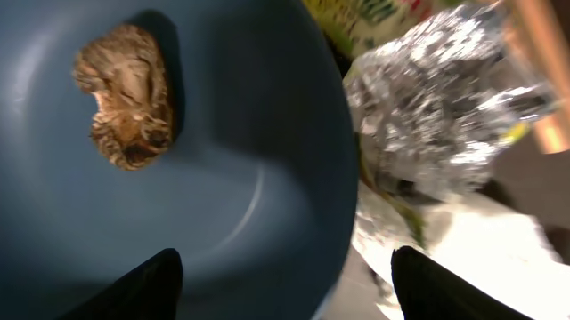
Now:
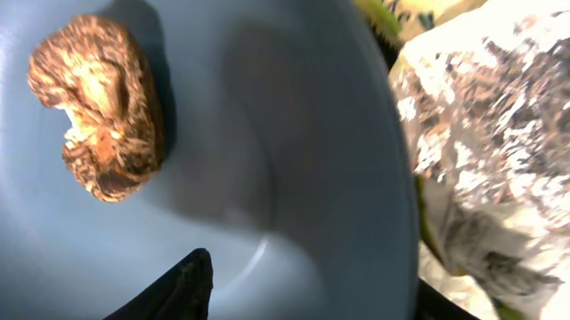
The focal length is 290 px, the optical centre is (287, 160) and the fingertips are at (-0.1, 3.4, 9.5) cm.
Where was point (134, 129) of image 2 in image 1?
[157, 111]
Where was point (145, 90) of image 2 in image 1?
[166, 83]
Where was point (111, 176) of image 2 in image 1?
[136, 148]
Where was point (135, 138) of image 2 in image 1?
[158, 118]
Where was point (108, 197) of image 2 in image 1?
[130, 166]
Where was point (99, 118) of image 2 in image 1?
[132, 102]
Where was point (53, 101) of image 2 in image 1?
[93, 88]
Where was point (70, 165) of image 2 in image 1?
[97, 141]
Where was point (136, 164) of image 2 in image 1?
[158, 138]
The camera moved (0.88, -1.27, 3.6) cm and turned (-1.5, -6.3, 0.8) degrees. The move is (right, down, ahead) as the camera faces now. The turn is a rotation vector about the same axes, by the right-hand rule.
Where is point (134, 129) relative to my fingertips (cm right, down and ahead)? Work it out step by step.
In image 1: (157, 111)
Lens distortion: small
Corrected for the turn = (157, 111) rotated by (1.5, 6.3, -0.8) degrees = (192, 107)
Parallax in x = 192 − 134 = 58 px
Pixels from centre = 192 − 287 = -95 px
Depth = (focal length × move right − pixels from centre × move ahead) / parallax = (290 × 0.88 − (-95) × 3.6) / 58 = (255.2 − (-342)) / 58 = 597.2 / 58 = 10.3 cm
Right of the camera = (x − centre x) × depth / focal length = (134 − 287) × 10.3 / 290 = -5.4 cm
Down from the camera = (y − centre y) × depth / focal length = (129 − 160) × 10.3 / 290 = -1.1 cm
From the fingertips = (right, down, depth) − fingertips = (-5.4, -1.1, 10.3) − (-0.1, 3.4, 9.5) = (-5.3, -4.5, 0.8) cm
If I closed now, would that point be between the fingertips? no
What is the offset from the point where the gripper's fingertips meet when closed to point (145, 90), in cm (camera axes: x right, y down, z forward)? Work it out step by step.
In image 1: (166, 83)
Lens distortion: small
Corrected for the turn = (166, 83) rotated by (1.5, 6.3, -0.8) degrees = (200, 79)
Parallax in x = 200 − 145 = 55 px
Pixels from centre = 200 − 287 = -87 px
Depth = (focal length × move right − pixels from centre × move ahead) / parallax = (290 × 0.88 − (-87) × 3.6) / 55 = (255.2 − (-313.2)) / 55 = 568.4 / 55 = 10.3 cm
Right of the camera = (x − centre x) × depth / focal length = (145 − 287) × 10.3 / 290 = -5.0 cm
Down from the camera = (y − centre y) × depth / focal length = (90 − 160) × 10.3 / 290 = -2.5 cm
From the fingertips = (right, down, depth) − fingertips = (-5.0, -2.5, 10.3) − (-0.1, 3.4, 9.5) = (-4.9, -5.9, 0.8) cm
If I closed now, would that point be between the fingertips? no
